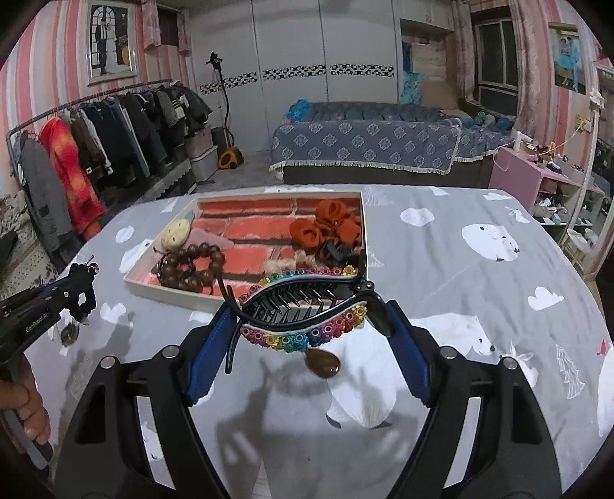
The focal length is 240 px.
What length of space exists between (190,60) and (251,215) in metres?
3.699

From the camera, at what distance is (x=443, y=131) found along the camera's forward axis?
1.263 metres

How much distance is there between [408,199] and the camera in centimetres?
41.2

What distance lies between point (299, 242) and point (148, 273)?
0.250 metres

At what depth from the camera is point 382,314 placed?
0.094 metres

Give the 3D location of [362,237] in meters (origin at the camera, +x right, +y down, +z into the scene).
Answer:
(0.074, -0.009, 0.306)

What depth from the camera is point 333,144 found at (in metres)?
1.394

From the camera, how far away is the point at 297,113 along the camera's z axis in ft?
7.576

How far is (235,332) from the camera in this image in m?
0.100

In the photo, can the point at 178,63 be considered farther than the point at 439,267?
Yes

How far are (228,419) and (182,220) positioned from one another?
0.305 meters

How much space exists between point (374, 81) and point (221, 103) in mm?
2234

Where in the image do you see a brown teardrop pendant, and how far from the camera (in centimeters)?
[322,363], 19.2 centimeters

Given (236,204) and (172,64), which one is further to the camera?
(172,64)

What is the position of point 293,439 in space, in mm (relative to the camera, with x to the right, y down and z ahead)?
(-10, 156, 142)

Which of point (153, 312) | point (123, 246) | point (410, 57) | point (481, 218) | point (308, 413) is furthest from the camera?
point (410, 57)

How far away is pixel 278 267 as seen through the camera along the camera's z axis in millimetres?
265

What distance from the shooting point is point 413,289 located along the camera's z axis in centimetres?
25.3
